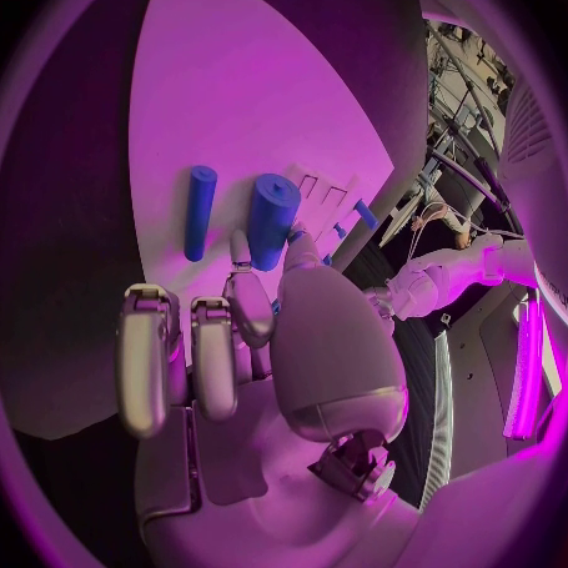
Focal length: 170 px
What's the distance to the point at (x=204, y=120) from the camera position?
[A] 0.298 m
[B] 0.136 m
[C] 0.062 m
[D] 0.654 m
C
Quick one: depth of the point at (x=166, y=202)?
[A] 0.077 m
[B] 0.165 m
A
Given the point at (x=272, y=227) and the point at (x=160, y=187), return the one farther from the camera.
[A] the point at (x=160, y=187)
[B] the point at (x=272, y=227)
B
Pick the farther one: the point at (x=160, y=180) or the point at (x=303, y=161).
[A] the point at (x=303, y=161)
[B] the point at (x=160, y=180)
A
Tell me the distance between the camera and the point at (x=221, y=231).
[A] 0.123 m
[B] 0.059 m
A
